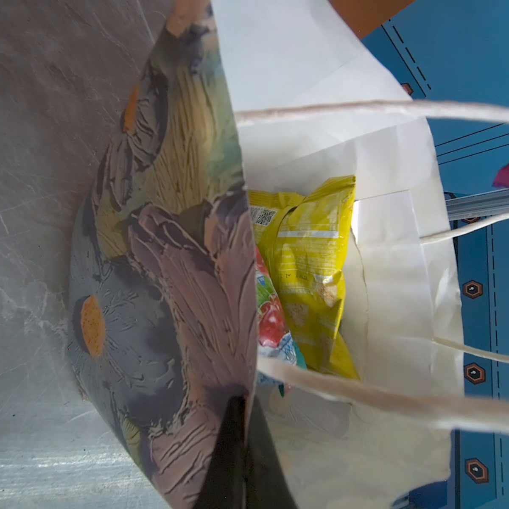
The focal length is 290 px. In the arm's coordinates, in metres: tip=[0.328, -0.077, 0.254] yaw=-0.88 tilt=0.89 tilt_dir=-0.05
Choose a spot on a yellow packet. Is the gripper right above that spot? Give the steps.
Yellow packet: at (309, 265)
Going straight down, the gripper lands at: (90, 334)
Offset right in the image: about 0.095 m
Offset up in the image: about 0.054 m
Image right, in the arm's axes = (cos(yaw), sin(yaw)) = (cos(-0.88), sin(-0.88)) = (0.637, -0.771)
Image up, in the arm's axes = (-sin(yaw), cos(yaw)) = (0.771, 0.637)
Move = offset right * image right + offset up * image up = 0.095 * (0.637, -0.771) + 0.054 * (0.771, 0.637) = (0.102, -0.039) m
Goal = tip + move = (0.328, -0.077) + (0.102, -0.039) = (0.430, -0.116) m
Length of the move = sqrt(0.102^2 + (-0.039)^2) = 0.109 m
Lined up (within 0.02 m)? 0.109 >= 0.02, so no
